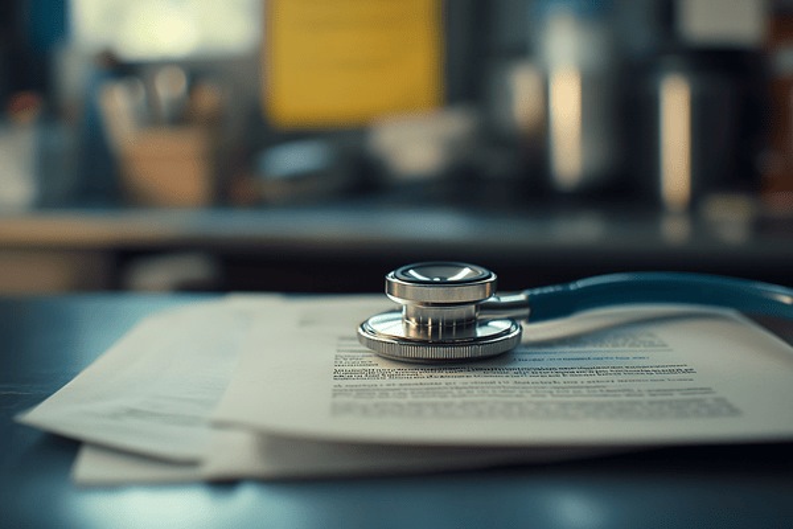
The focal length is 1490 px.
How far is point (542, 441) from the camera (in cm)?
39.7
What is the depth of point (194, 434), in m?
0.420
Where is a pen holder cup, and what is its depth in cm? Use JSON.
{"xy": [169, 168], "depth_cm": 118.6}
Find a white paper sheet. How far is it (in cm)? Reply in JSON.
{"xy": [299, 462], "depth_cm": 40.3}
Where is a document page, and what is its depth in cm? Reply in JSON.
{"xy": [155, 381], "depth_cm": 46.9}
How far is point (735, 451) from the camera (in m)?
0.411
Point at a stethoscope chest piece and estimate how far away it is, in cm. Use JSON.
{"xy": [439, 316], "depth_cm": 48.1}
